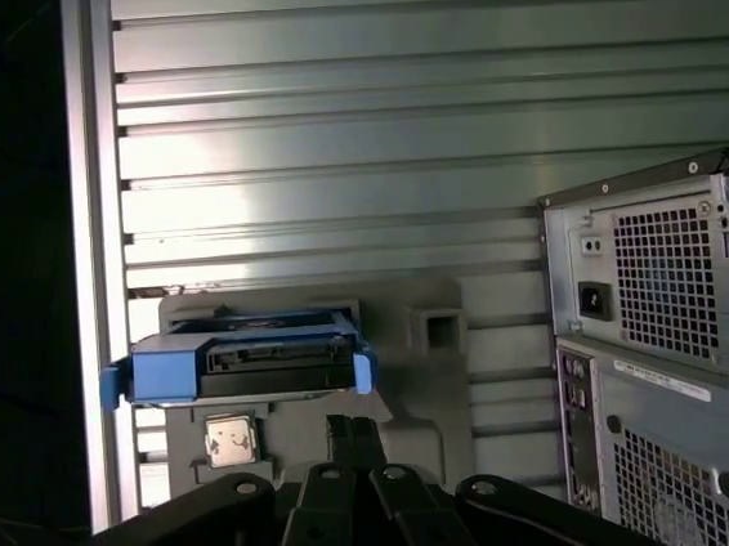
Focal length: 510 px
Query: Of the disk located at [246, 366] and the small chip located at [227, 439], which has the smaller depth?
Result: The disk, it seems.
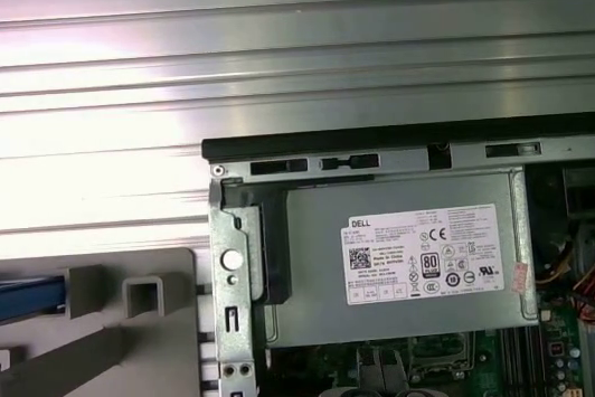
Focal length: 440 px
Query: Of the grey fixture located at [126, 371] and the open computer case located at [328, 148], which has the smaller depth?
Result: The open computer case, it seems.
